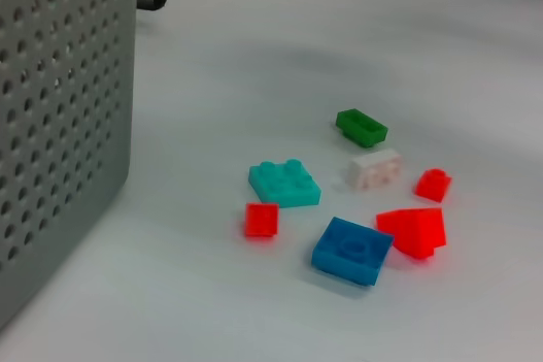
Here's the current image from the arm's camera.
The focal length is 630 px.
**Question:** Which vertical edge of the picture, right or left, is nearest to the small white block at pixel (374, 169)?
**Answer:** Right

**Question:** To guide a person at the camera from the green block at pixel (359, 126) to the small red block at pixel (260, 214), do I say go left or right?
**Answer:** Left

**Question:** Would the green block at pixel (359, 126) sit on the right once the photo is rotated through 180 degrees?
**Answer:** No

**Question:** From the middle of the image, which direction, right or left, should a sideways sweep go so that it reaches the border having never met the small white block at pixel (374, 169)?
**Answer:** Left

